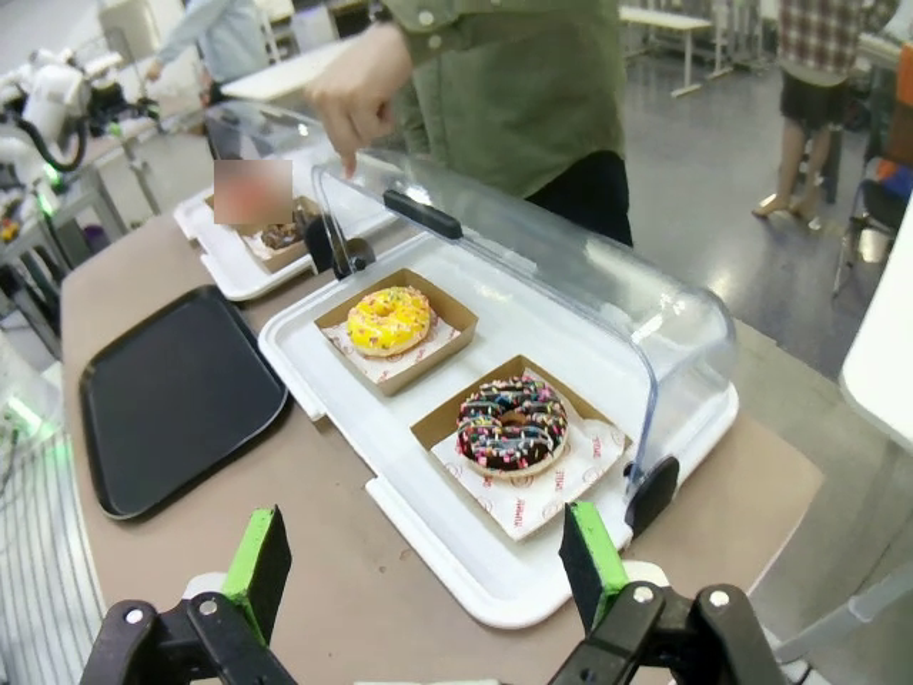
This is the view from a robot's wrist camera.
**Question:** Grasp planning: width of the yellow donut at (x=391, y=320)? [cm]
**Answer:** I'd put it at 8.9 centimeters.

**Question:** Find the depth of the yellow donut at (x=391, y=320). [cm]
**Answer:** Approximately 52.4 centimeters.

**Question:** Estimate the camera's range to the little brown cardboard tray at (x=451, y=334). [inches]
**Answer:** Maybe 21.1 inches.

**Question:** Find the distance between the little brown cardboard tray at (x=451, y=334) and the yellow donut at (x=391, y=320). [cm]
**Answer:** 6.4 centimeters or so.

